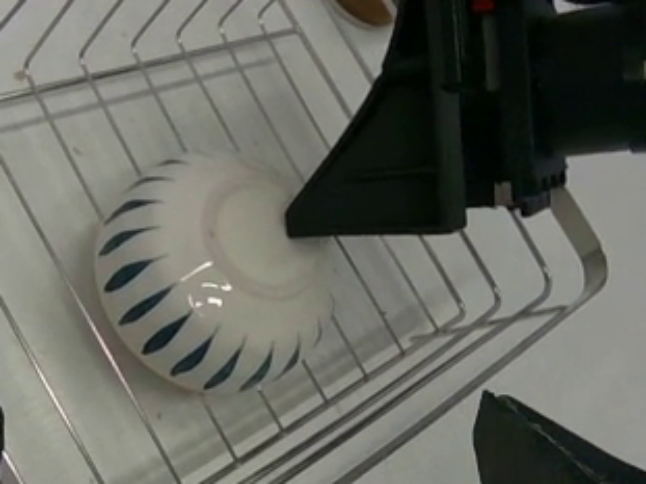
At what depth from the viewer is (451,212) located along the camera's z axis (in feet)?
0.981

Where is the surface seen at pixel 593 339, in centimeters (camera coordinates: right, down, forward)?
(18.5, 6.8, 56.5)

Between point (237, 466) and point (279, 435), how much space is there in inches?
1.15

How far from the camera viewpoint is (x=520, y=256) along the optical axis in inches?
21.96

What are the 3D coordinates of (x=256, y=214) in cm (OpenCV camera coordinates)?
(-2.8, -1.1, 34.2)

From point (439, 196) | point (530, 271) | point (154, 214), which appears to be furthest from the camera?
point (530, 271)

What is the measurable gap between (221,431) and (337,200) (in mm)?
128

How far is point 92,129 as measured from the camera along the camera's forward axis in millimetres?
409

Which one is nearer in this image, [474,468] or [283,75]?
[474,468]

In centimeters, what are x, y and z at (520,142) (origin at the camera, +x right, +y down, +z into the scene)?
(7.3, -3.7, 31.2)

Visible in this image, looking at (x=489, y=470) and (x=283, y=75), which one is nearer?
(x=489, y=470)

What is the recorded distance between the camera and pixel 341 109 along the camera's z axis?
1.692ft

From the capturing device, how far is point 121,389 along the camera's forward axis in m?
0.360

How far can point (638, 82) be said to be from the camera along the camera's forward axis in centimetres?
30.1

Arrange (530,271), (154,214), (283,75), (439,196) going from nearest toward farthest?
(439,196) → (154,214) → (283,75) → (530,271)

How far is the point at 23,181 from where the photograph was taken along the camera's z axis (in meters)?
0.376

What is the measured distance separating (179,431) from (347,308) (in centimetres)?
12.8

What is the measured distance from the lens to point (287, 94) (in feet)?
1.627

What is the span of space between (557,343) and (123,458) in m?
0.312

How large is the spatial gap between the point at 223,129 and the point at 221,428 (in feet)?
0.558

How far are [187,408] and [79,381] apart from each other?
0.173 feet

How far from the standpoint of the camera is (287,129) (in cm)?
48.4

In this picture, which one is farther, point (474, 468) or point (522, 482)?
point (474, 468)
